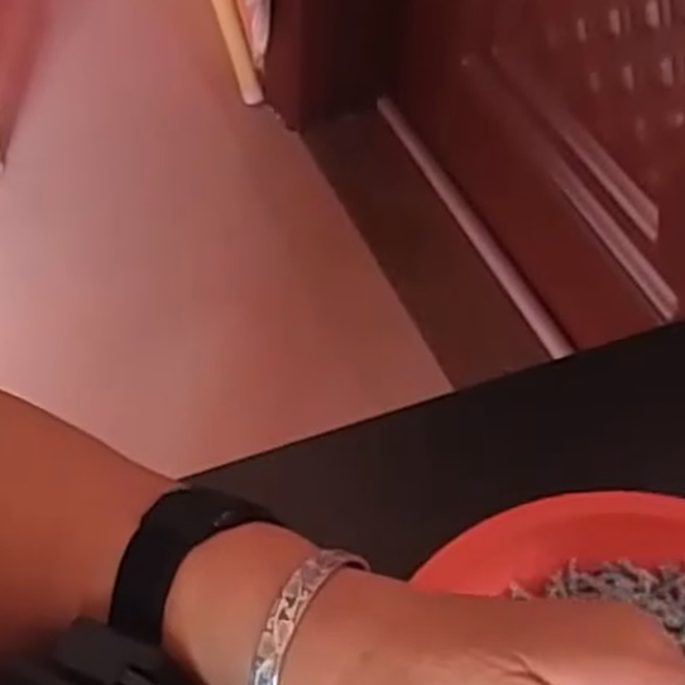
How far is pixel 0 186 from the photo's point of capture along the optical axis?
1484 mm

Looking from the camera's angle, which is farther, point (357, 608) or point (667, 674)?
point (357, 608)

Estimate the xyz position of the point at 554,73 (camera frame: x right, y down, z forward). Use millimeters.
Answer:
(251, -325, 1171)

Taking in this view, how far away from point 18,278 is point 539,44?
852 millimetres

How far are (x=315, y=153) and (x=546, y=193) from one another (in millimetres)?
416

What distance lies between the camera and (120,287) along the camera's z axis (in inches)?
58.69

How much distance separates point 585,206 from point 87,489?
3.304 feet

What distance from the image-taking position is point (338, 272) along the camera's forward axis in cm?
144.8

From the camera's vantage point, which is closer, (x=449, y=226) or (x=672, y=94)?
(x=672, y=94)

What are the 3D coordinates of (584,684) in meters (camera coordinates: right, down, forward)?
(0.053, 0.076, 0.223)

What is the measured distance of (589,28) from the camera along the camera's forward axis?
1071 mm

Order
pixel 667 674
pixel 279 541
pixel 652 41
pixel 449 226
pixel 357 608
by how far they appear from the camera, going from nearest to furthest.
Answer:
pixel 667 674 < pixel 357 608 < pixel 279 541 < pixel 652 41 < pixel 449 226

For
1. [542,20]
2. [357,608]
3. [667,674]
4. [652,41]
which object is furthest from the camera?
[542,20]

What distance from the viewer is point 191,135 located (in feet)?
5.461

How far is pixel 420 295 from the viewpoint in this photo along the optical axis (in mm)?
1404

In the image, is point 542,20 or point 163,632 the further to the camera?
point 542,20

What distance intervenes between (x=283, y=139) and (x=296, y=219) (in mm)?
167

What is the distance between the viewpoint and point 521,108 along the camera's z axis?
1.256 meters

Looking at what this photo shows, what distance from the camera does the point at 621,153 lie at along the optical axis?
1.106 m

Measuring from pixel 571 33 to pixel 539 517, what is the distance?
873mm

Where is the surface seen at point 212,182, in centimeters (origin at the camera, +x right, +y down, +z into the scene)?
(-21.6, -26.6, 154.2)

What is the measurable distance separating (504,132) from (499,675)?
1.156m

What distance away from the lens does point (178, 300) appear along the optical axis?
149.5cm
